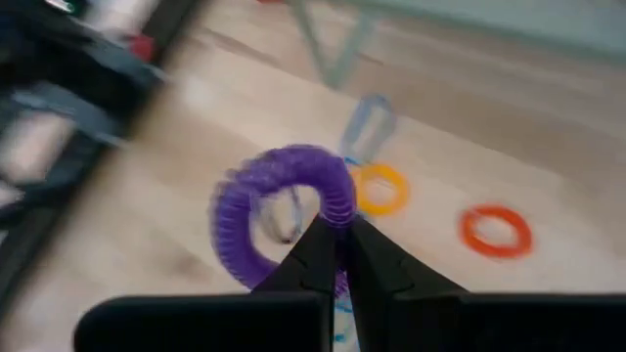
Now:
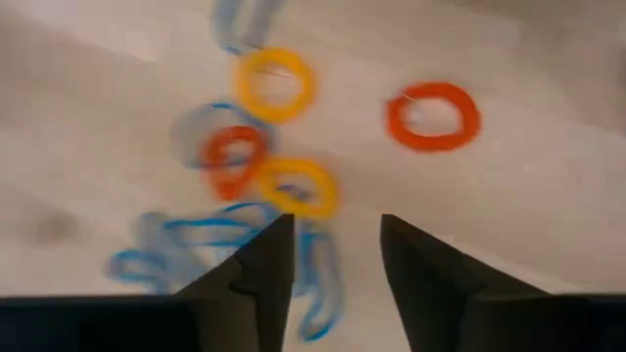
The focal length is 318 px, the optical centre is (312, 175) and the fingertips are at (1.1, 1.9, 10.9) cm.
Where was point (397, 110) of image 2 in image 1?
[467, 220]
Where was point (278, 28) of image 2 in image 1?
[385, 152]
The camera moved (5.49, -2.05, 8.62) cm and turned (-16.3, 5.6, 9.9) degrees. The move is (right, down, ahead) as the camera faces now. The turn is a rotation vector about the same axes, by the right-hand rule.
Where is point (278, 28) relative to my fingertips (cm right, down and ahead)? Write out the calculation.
Same point in image 1: (385, 152)
Lens distortion: small
Without the rotation = (385, 152) rotated by (16.3, -5.6, -9.9) degrees = (343, 48)
Disparity in x = 343 − 278 = 65 px
Pixels from centre = 343 − 312 = 31 px
Depth = (focal length × move right − pixels from centre × move ahead) / disparity = (318 × 5.49 − 31 × 8.62) / 65 = (1745.82 − 267.22) / 65 = 1478.6 / 65 = 22.7 cm
Right of the camera = (x − centre x) × depth / focal length = (278 − 312) × 22.7 / 318 = -2.4 cm
Down from the camera = (y − centre y) × depth / focal length = (28 − 175) × 22.7 / 318 = -10.5 cm
Offset = (right, down, depth) − fingertips = (-2.4, -10.5, 22.7) − (1.1, 1.9, 10.9) = (-3.5, -12.4, 11.8) cm
Would closing now pinch that exact spot? no
